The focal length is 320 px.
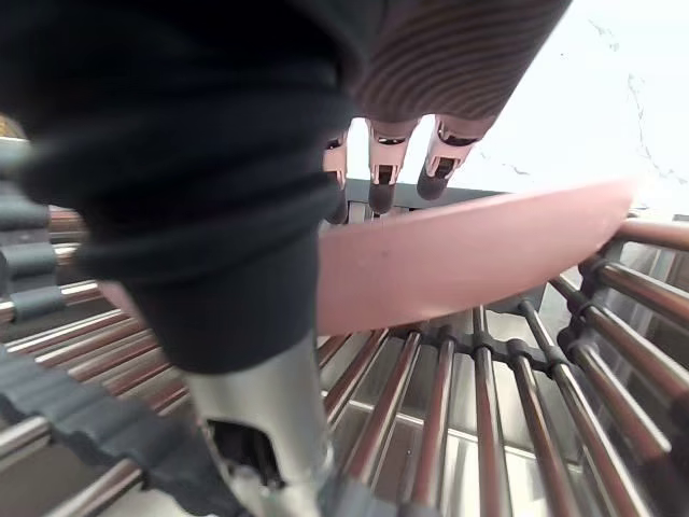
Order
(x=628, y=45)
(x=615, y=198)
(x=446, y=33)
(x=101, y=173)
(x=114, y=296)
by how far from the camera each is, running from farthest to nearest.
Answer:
(x=628, y=45) > (x=114, y=296) > (x=615, y=198) > (x=446, y=33) > (x=101, y=173)

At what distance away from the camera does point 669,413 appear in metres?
0.08

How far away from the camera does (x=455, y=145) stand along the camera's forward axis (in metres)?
0.11

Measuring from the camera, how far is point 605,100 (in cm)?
33.0

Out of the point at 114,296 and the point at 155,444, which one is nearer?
the point at 155,444

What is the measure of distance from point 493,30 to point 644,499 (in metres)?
0.10

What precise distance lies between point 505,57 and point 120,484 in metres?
0.12

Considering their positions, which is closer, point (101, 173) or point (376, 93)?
point (101, 173)

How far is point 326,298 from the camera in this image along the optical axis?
0.09 meters

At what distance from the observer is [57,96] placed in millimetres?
39

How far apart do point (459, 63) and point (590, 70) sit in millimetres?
385

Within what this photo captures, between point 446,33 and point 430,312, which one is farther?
point 430,312

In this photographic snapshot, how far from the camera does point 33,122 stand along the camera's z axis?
0.133 feet

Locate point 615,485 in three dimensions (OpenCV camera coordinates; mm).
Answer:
(60, 46, 68)

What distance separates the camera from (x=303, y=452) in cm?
6.4

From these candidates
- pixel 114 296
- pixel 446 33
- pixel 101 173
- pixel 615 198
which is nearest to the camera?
pixel 101 173

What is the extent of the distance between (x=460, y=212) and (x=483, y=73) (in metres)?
0.03

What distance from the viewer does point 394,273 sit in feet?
0.29

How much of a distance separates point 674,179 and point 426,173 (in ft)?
1.15

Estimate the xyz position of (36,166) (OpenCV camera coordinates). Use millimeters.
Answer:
(-38, -14, 41)

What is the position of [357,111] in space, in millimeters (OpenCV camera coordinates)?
(6, -46, 93)

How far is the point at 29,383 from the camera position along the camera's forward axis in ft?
0.27

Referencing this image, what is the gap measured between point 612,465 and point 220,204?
99 mm
